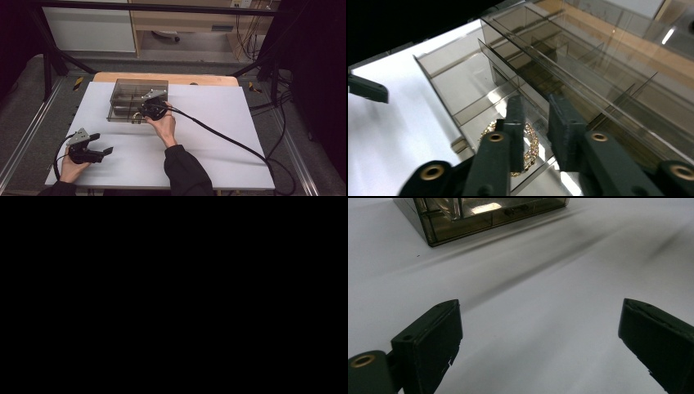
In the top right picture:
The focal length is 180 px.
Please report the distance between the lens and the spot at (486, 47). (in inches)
7.8in
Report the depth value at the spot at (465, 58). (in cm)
20.5cm
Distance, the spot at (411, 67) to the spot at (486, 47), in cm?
18.7cm
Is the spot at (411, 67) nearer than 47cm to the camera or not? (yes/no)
yes
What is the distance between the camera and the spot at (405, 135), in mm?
228mm
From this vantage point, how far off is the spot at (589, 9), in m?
0.226m
